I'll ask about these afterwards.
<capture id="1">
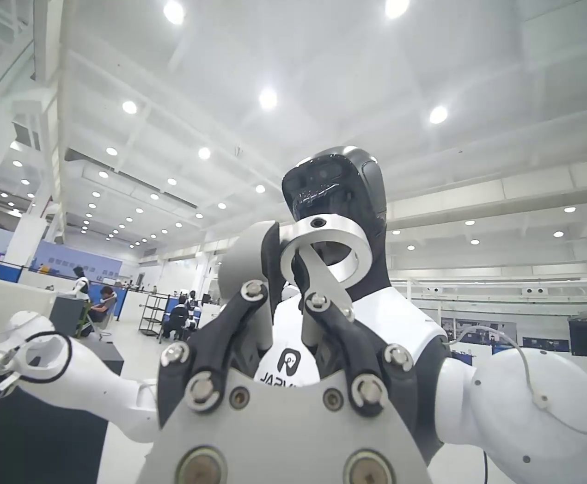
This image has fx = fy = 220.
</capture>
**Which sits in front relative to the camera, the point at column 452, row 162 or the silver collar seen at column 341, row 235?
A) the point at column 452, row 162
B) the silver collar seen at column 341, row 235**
B

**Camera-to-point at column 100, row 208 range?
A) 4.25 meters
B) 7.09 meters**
B

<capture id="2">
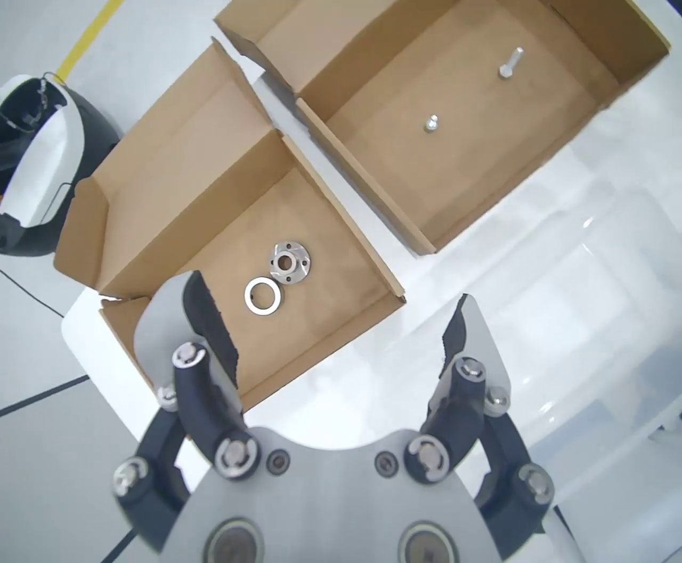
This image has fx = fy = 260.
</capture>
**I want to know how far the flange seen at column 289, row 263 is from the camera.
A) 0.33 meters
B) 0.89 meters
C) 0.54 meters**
A

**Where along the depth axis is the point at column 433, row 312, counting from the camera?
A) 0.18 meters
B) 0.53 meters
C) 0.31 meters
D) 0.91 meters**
C

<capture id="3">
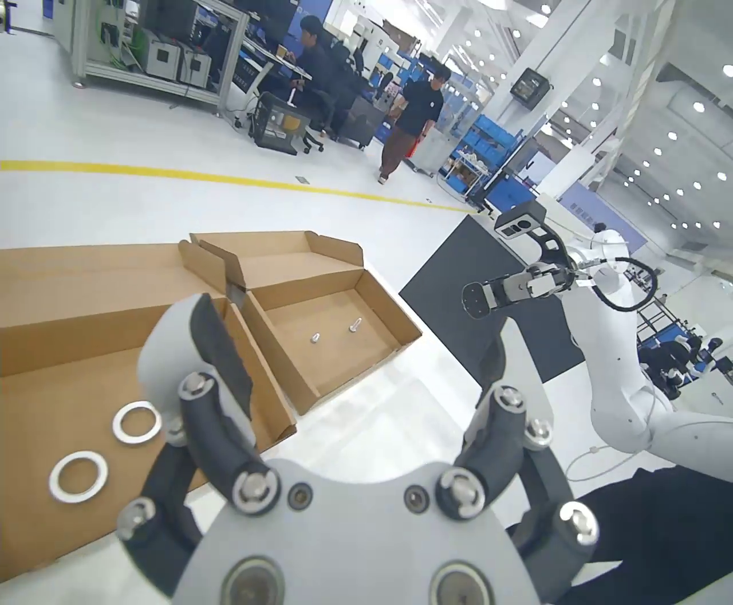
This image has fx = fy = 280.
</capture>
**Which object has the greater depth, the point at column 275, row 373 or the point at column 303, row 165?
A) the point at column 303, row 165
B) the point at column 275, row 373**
A

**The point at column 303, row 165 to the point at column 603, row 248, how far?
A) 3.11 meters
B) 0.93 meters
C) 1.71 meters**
A

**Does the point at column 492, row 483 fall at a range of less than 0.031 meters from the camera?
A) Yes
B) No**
B

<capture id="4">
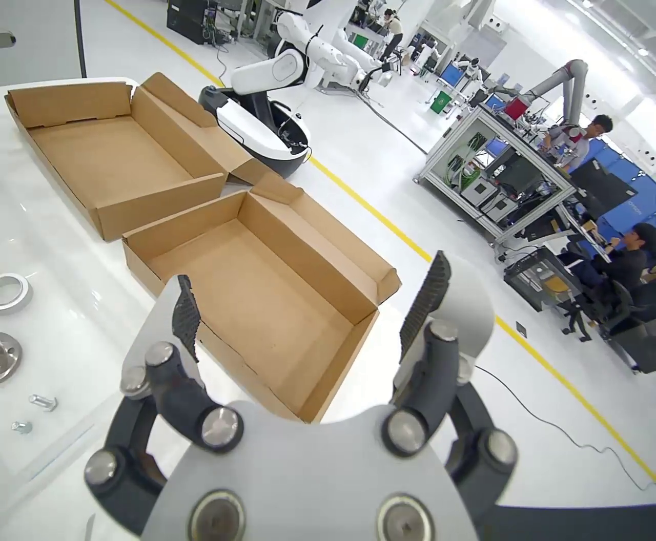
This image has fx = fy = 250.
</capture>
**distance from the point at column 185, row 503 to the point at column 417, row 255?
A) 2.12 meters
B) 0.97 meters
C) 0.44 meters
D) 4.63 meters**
A

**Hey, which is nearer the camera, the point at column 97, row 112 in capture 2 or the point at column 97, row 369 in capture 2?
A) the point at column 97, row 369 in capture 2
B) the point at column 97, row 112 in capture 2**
A

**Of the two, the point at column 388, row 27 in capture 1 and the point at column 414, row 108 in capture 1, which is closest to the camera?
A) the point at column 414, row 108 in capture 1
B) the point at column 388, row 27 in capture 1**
B

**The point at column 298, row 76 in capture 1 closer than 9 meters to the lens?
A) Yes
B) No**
A

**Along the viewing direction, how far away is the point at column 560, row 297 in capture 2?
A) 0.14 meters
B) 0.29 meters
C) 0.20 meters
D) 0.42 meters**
B

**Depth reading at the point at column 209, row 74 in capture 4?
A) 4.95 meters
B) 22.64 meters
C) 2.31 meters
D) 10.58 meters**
C

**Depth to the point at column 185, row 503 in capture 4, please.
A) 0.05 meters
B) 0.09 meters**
A

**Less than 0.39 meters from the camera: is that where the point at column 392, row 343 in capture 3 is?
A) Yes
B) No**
B

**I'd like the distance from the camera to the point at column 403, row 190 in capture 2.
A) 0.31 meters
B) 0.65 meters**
A

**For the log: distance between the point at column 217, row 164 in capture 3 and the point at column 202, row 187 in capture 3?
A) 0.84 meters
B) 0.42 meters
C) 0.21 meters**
B

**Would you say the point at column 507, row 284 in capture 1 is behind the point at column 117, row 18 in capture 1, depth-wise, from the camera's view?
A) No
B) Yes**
B

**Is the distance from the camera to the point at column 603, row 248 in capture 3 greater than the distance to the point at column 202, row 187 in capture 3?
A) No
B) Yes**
A

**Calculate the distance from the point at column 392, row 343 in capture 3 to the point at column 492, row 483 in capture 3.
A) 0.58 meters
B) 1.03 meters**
A

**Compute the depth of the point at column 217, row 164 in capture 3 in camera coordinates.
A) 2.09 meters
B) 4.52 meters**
A

